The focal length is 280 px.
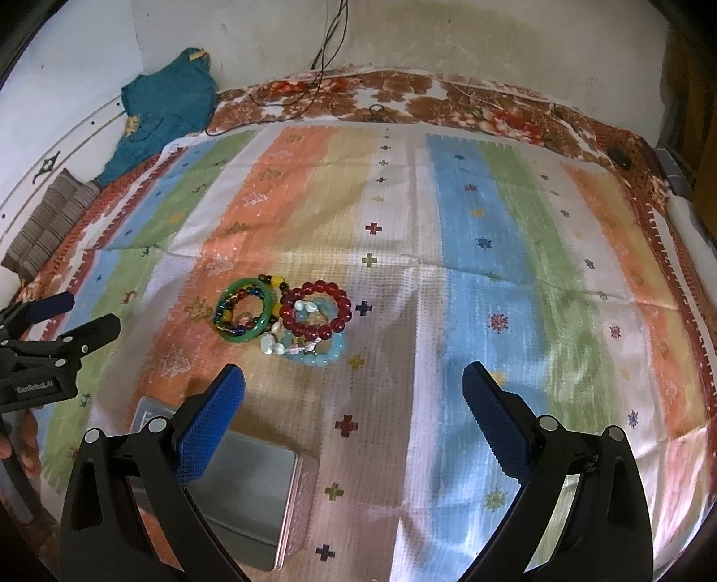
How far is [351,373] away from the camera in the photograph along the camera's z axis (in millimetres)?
235

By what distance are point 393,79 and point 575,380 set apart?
2.742ft

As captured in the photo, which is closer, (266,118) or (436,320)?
(436,320)

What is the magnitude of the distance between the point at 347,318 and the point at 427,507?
0.18 m

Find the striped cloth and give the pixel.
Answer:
(471, 233)

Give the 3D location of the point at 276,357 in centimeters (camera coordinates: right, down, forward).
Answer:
(-7.7, 6.1, 24.9)

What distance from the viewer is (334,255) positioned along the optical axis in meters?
0.31

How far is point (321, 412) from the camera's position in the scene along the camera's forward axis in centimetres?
21.7

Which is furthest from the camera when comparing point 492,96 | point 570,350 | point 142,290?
point 492,96

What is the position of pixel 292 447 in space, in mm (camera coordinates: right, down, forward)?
(-55, 130, 200)

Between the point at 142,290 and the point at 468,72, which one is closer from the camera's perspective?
the point at 142,290

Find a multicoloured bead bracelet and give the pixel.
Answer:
[229,314]

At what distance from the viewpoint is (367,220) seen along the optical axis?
339mm

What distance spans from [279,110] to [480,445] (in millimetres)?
822

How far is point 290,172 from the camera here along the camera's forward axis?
0.42 metres

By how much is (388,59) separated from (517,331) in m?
0.86

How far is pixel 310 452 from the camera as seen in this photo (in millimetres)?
197

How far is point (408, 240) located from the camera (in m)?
0.32

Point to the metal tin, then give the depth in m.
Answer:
[251,488], 0.129 m

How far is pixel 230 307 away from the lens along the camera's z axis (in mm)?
282
